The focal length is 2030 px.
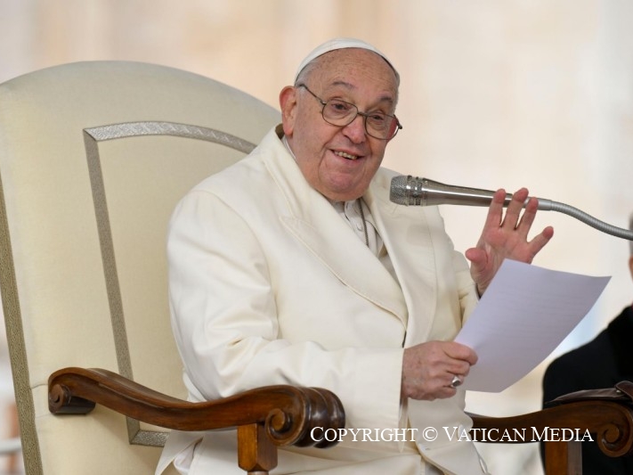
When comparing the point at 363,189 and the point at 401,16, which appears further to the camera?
the point at 401,16

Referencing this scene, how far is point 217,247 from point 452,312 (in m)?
0.92

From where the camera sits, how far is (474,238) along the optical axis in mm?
9657

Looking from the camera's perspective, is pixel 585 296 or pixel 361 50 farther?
pixel 361 50

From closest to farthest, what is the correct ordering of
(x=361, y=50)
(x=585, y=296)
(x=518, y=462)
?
1. (x=585, y=296)
2. (x=361, y=50)
3. (x=518, y=462)

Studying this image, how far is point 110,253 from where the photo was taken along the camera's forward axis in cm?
517

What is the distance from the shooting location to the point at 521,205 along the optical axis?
183 inches

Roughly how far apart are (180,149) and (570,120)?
4.35 meters

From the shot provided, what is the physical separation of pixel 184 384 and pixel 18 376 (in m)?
0.56

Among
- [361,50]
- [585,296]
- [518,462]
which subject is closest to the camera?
[585,296]

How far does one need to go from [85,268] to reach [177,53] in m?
4.42

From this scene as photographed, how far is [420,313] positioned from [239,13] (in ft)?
15.8

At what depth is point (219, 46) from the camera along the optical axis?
9538mm

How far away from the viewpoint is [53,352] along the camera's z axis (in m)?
4.80

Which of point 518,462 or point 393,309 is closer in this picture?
point 393,309

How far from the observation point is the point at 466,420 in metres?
5.06

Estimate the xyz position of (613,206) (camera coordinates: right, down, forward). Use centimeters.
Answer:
(139, -15, 950)

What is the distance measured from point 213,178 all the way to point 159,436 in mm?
655

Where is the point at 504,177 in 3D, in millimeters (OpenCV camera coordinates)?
(900, -286, 9712)

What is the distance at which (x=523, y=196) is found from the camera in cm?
458

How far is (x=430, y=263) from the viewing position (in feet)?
17.6

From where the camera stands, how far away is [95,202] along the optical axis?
518 cm

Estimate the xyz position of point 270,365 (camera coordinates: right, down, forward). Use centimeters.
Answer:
(-9, 26, 409)
